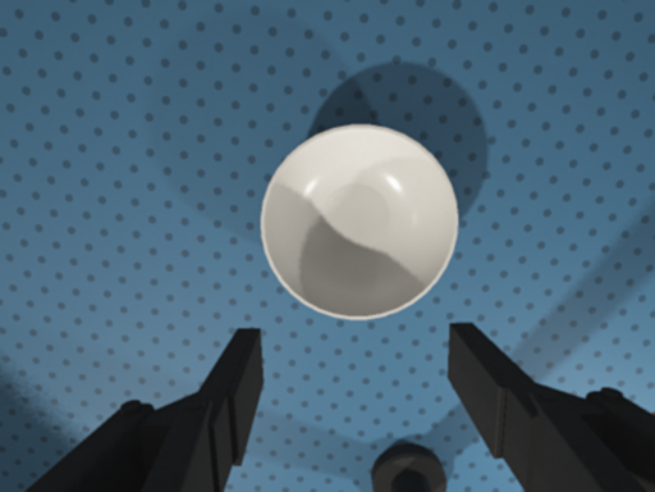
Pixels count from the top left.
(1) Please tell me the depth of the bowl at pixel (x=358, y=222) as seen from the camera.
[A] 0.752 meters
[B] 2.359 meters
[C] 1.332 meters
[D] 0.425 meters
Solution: [D]
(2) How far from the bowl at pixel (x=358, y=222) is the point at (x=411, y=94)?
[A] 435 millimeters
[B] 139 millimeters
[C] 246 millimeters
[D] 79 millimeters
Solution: [B]
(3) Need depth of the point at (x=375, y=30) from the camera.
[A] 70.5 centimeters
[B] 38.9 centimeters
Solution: [B]
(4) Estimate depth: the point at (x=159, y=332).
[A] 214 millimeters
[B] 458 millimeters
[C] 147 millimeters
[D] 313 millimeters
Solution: [B]
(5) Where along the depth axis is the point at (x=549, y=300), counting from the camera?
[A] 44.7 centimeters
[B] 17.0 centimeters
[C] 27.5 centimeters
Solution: [A]
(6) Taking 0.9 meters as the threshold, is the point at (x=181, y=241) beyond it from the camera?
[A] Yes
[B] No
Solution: [B]
